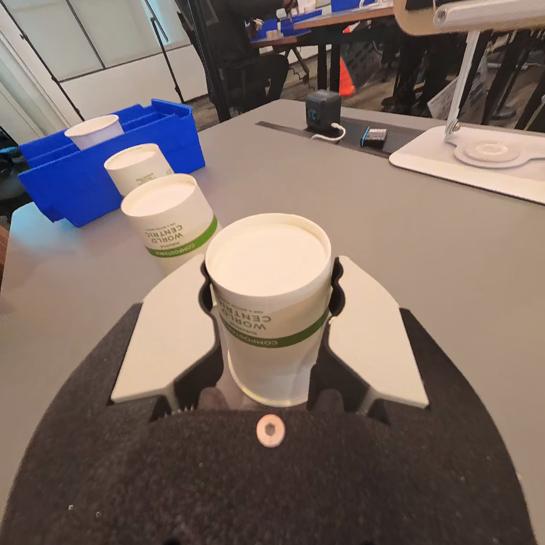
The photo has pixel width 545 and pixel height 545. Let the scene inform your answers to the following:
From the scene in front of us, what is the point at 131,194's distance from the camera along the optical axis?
194 mm

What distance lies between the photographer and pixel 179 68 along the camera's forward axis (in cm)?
401.6

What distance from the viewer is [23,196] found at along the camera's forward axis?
1.59 meters

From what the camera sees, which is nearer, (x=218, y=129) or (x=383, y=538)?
(x=383, y=538)

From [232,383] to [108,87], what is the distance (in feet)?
17.28

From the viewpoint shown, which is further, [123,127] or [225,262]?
[123,127]

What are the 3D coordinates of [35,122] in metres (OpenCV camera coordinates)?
(-3.377, -2.132, 3.256)

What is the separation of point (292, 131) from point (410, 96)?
2436 mm

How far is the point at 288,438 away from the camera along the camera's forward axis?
0.05 metres

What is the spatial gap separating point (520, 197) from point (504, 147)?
11.5 cm

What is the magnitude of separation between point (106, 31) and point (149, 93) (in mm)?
815

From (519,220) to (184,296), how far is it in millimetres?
346

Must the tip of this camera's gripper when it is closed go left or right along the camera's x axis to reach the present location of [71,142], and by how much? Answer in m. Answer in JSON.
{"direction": "left", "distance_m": 0.420}

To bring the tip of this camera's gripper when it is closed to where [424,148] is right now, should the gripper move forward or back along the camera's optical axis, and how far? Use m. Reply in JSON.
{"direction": "forward", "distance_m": 0.228}

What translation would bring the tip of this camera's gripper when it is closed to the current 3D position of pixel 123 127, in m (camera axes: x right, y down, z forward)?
(-0.330, -0.313, 0.363)

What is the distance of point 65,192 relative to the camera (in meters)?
0.36

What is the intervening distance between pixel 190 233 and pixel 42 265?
32.0cm

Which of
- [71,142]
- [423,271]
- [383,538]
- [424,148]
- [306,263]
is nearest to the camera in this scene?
[383,538]

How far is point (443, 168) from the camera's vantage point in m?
0.33

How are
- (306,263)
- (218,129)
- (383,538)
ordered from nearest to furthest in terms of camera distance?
1. (383,538)
2. (306,263)
3. (218,129)

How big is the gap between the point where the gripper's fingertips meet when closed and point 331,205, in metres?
0.21

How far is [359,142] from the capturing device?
1.431ft

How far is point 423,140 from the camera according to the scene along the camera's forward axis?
38.9cm

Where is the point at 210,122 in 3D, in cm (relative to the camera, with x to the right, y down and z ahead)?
(-91.1, -220.5, 336.0)

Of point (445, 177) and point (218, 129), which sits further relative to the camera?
point (218, 129)

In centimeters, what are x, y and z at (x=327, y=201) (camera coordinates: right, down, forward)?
(8.0, -10.1, 32.8)

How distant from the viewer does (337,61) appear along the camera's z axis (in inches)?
77.12
